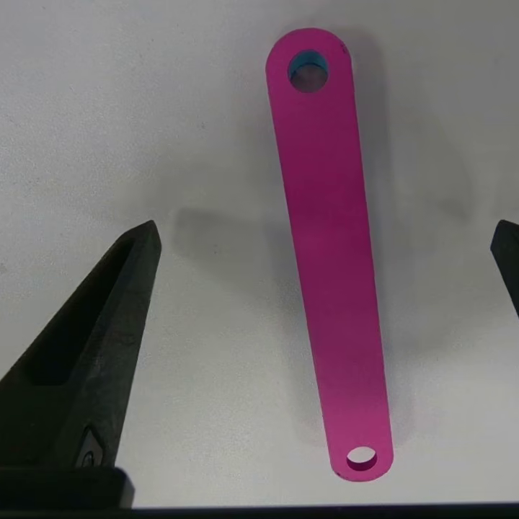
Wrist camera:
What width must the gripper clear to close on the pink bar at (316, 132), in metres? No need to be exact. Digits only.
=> 0.02
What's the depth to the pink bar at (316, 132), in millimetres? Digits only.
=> 111
